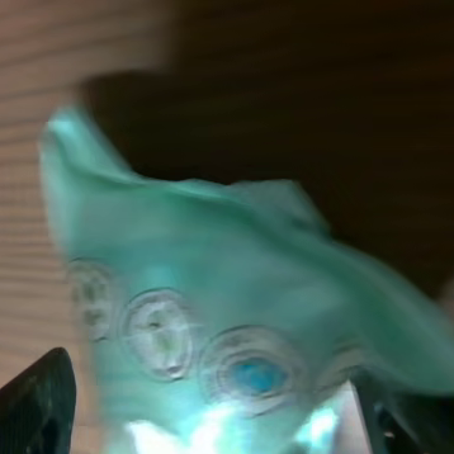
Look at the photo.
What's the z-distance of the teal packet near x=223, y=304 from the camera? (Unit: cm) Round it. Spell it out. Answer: eight centimetres
